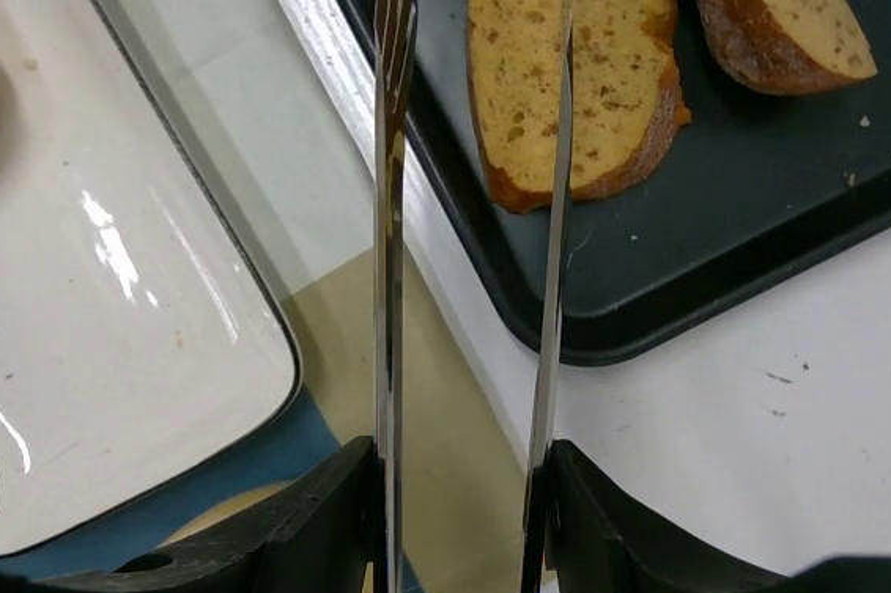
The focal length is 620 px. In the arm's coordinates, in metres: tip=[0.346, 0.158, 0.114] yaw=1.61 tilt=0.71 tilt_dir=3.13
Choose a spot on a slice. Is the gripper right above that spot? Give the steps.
Slice: at (775, 46)
Going straight down, the gripper lands at: (462, 386)
Offset right in the picture ≈ 0.094 m
Offset up in the picture ≈ 0.111 m
Picture right, in the arm's axes = (cos(yaw), sin(yaw)) = (cos(1.61), sin(1.61)) = (-0.039, 0.999)
Picture up, in the arm's axes = (-sin(yaw), cos(yaw)) = (-0.999, -0.039)
Move = offset right · picture right + offset up · picture up = 0.094 · (-0.039, 0.999) + 0.111 · (-0.999, -0.039) = (-0.115, 0.090) m
New position = tip + move = (0.346, 0.158) + (-0.115, 0.090) = (0.231, 0.248) m
Length of the move = √((-0.115)² + 0.090²) = 0.146 m
Lined up (within 0.02 m)? 0.146 ≥ 0.02, so no
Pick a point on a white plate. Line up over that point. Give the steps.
White plate: at (131, 349)
Going straight down, the gripper lands at: (462, 386)
Offset right in the picture ≈ -0.124 m
Offset up in the picture ≈ 0.014 m
Picture right, in the arm's axes = (cos(yaw), sin(yaw)) = (cos(1.61), sin(1.61)) = (-0.039, 0.999)
Picture up, in the arm's axes = (-sin(yaw), cos(yaw)) = (-0.999, -0.039)
Move = offset right · picture right + offset up · picture up = -0.124 · (-0.039, 0.999) + 0.014 · (-0.999, -0.039) = (-0.009, -0.124) m
New position = tip + move = (0.346, 0.158) + (-0.009, -0.124) = (0.337, 0.034) m
Length of the move = √((-0.009)² + (-0.124)²) = 0.124 m
Lined up before moving (within 0.02 m)? 0.124 ≥ 0.02, so no
